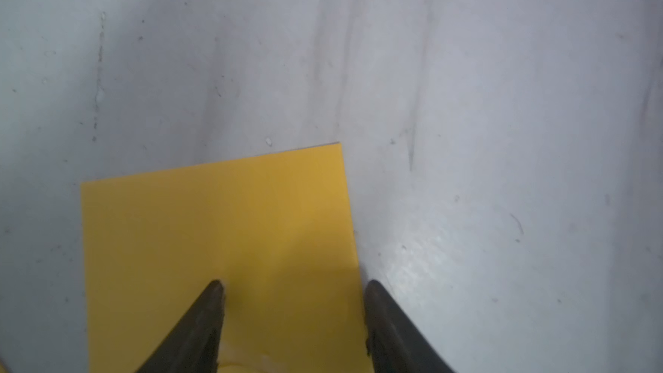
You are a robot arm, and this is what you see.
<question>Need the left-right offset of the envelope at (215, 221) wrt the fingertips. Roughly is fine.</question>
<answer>Around 3 centimetres left.</answer>
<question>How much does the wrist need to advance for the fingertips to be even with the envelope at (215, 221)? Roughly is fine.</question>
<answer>Something like 2 centimetres.</answer>
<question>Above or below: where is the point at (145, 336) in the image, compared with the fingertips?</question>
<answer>The point at (145, 336) appears below the fingertips in the image.</answer>
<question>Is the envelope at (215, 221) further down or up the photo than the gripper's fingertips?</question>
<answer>In the photo, the envelope at (215, 221) appears further up.</answer>
